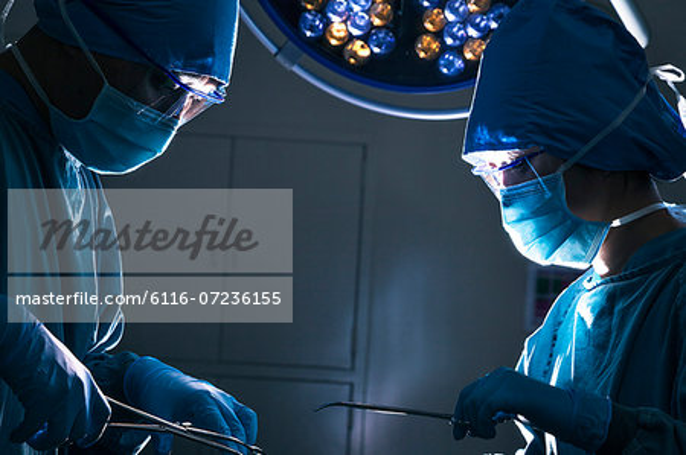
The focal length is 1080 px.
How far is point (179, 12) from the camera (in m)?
1.044
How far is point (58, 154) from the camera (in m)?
1.066
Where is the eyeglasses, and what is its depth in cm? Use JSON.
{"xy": [506, 172], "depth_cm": 111.1}
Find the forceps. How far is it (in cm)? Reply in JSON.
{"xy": [413, 413], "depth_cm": 97.2}
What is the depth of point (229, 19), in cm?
107.9
